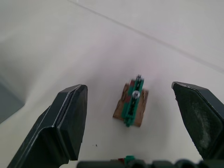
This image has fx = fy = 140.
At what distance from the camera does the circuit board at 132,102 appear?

Approx. 5.0 inches

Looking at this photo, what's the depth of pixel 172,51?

Approx. 7.2 inches

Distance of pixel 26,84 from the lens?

Approx. 5.7 inches

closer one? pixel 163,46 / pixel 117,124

Pixel 117,124

